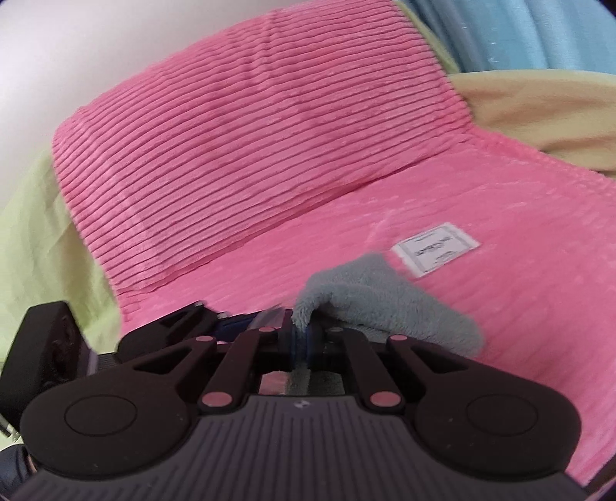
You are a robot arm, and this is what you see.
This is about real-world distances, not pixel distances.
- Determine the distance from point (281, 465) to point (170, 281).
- 59.4cm
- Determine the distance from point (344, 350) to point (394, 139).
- 55.9cm
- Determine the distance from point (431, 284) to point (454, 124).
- 48.1cm
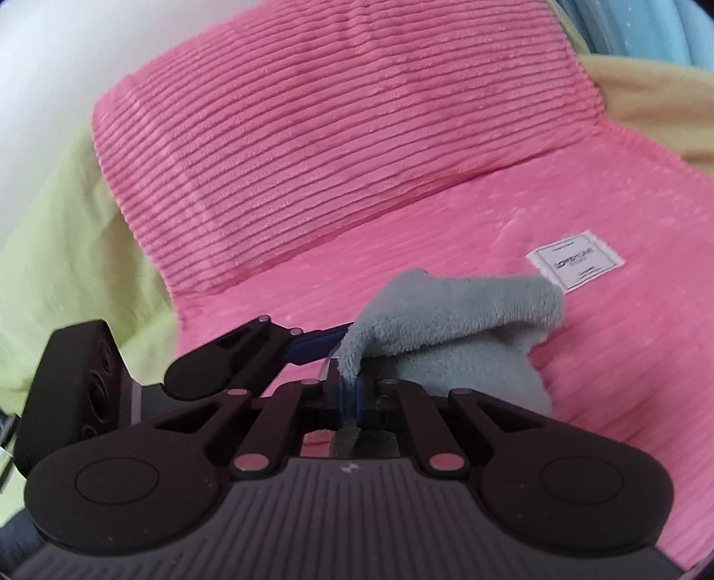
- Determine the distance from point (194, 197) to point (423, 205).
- 37.5cm
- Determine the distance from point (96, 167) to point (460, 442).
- 73.0cm
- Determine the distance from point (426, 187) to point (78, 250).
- 72.7cm
